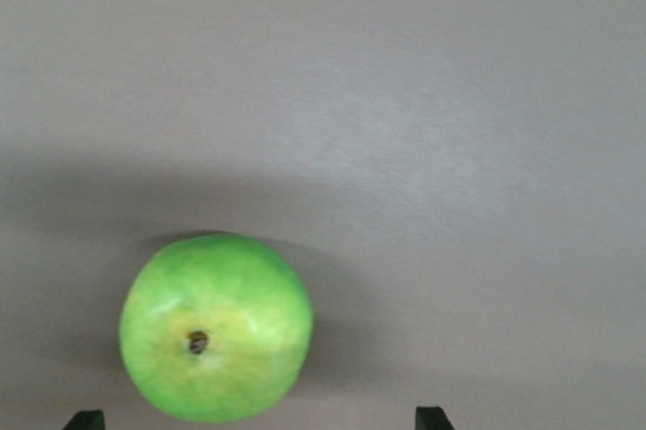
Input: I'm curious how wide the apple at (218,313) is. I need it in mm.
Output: approximately 75 mm
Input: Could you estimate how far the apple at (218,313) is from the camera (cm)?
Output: approximately 19.6 cm
